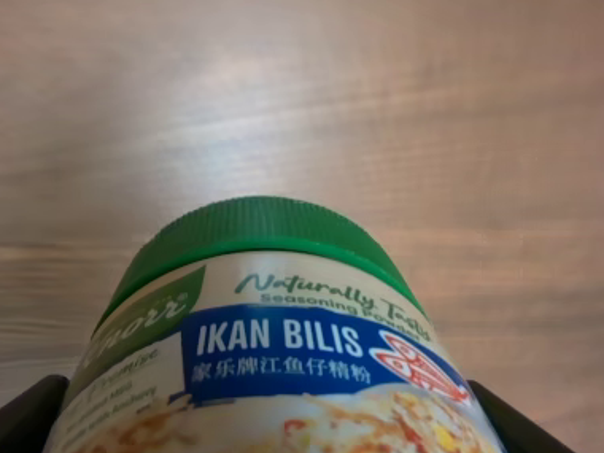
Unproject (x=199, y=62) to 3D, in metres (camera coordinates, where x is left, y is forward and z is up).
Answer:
(0.071, 0.352, 0.113)

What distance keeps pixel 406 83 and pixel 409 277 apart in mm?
150

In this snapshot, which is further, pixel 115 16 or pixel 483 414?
pixel 115 16

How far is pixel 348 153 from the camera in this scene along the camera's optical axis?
39.1 centimetres

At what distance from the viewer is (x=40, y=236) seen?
329 millimetres

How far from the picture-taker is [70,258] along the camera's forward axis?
0.336 m

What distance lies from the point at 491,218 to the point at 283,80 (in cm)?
20.5

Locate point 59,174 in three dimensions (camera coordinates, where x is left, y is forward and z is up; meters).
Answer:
(0.161, 0.329, 0.035)

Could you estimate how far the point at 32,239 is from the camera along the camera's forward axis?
0.327 m

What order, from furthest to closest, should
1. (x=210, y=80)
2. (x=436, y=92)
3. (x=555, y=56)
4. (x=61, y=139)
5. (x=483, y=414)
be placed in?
(x=555, y=56)
(x=436, y=92)
(x=210, y=80)
(x=61, y=139)
(x=483, y=414)

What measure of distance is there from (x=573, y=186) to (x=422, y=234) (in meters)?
0.148

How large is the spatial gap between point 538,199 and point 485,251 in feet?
0.214

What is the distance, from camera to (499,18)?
0.422 meters

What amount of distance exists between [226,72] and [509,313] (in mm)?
304

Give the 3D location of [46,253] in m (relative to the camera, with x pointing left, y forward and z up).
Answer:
(0.170, 0.331, -0.018)

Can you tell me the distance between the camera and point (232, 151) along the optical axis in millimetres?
365

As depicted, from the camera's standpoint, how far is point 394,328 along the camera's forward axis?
82 millimetres

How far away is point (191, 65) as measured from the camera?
351 mm

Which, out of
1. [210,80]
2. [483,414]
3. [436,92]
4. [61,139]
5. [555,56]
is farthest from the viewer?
[555,56]

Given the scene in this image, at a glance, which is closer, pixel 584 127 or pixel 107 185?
pixel 107 185

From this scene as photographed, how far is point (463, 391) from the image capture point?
0.079 m

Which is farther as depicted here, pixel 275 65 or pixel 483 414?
pixel 275 65

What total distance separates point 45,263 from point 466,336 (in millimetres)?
331
